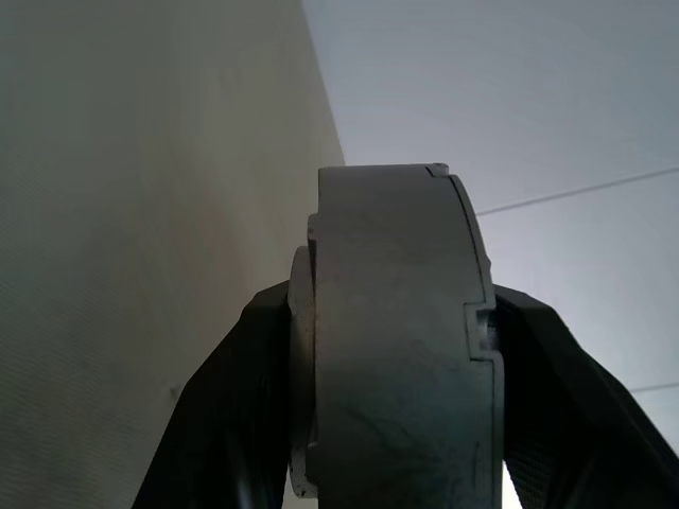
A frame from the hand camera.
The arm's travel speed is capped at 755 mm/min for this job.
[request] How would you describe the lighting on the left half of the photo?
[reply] Dim and shadowy
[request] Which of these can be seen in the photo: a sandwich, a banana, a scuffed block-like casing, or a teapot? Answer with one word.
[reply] Casing
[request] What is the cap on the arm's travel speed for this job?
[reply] The arm's travel speed is capped at 755 mm/min.
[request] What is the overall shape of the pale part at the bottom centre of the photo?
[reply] It is a tall, roughly rectangular block.
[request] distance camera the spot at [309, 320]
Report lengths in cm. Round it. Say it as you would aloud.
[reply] Eight centimetres
